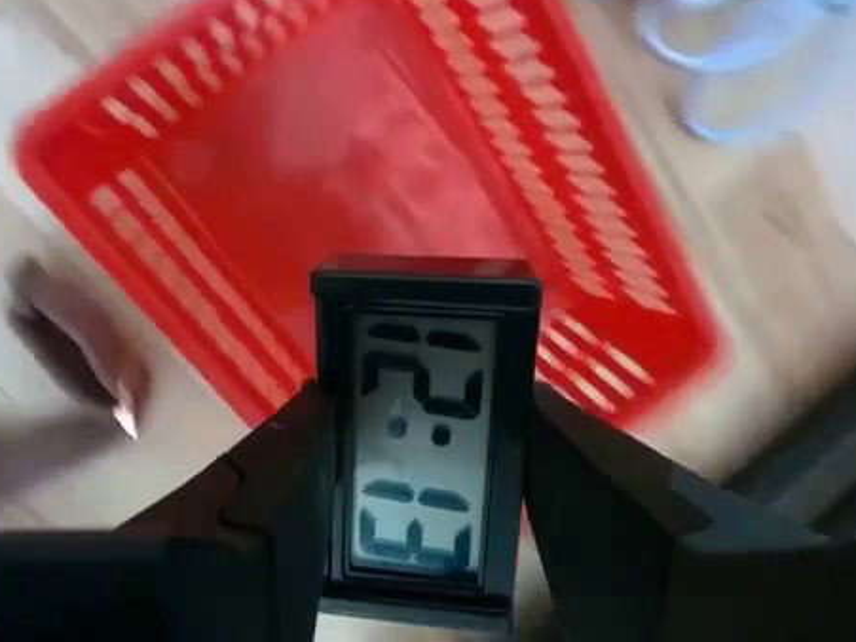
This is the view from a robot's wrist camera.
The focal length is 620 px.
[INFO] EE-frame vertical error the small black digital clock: 2.1 centimetres up
